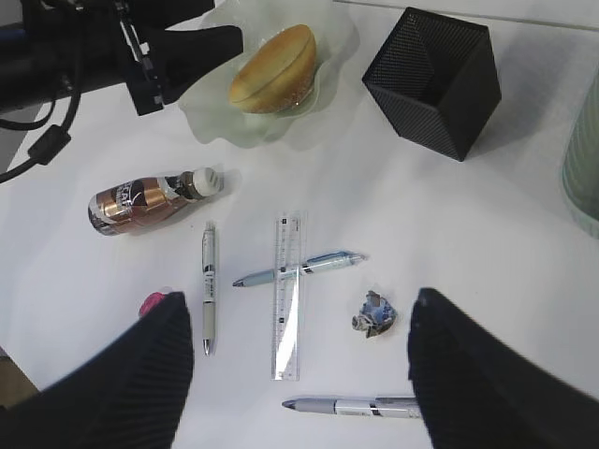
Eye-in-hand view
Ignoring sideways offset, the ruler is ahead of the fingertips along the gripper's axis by 11.2 in.
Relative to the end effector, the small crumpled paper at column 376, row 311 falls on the right.
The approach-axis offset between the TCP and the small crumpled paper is 9.2 in.
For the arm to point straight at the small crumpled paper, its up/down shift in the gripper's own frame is 7.2 in down.
